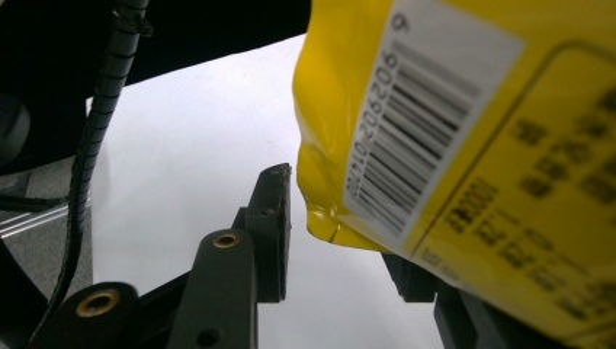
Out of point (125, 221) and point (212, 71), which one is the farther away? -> Point (212, 71), I'd say.
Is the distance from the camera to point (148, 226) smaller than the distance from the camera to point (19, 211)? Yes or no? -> yes
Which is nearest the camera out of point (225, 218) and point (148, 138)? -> Point (225, 218) is closer.
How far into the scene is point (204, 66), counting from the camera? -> 394 mm.
